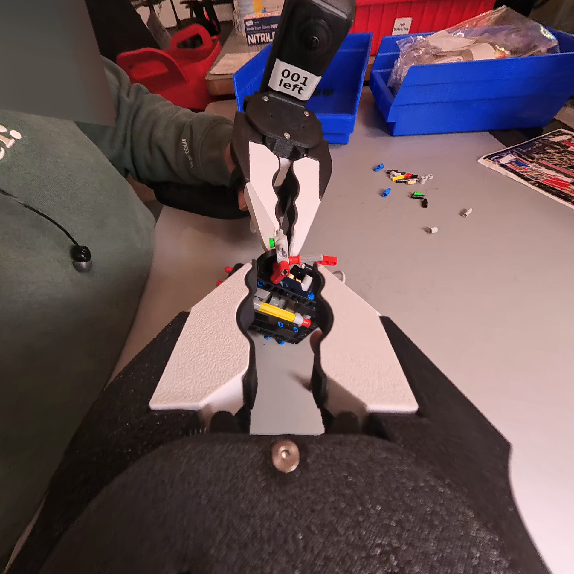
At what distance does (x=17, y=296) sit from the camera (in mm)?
160

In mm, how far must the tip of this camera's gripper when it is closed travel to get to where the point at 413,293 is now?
163

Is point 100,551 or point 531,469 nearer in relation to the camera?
point 100,551

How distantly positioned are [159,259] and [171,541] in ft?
1.01

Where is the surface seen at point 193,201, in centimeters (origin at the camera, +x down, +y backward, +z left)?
(-12.2, -34.3, 13.3)

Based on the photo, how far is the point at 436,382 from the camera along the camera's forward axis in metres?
0.07

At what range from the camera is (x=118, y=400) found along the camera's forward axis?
0.06m

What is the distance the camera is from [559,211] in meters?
0.30

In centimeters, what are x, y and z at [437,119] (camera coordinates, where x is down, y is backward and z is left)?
(-29.1, -41.9, -26.2)

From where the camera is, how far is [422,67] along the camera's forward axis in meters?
0.36

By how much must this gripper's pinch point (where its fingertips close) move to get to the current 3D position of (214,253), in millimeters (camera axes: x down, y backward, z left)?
(-27, -150, 91)

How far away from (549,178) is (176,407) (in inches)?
20.71

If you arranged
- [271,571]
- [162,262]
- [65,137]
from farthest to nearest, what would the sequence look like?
[162,262] → [65,137] → [271,571]

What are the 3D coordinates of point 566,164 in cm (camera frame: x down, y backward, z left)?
(-18.3, -35.9, -41.8)

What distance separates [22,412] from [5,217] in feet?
0.42

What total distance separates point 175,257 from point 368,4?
73.3 cm

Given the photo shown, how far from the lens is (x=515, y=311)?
0.23 meters

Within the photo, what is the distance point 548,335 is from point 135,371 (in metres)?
0.31

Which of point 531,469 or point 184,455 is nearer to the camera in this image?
point 184,455

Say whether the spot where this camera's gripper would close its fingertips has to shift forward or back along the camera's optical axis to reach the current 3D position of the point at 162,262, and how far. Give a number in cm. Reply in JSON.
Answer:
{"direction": "forward", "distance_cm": 14.8}

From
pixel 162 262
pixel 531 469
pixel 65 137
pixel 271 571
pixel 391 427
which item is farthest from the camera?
pixel 162 262

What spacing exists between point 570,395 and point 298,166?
0.28m

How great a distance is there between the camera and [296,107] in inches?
8.85

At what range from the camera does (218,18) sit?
12.386 ft

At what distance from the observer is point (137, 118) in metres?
0.33

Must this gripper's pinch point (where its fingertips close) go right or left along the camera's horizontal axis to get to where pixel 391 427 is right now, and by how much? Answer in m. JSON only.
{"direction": "right", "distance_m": 0.025}

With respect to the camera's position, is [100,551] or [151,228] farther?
[151,228]
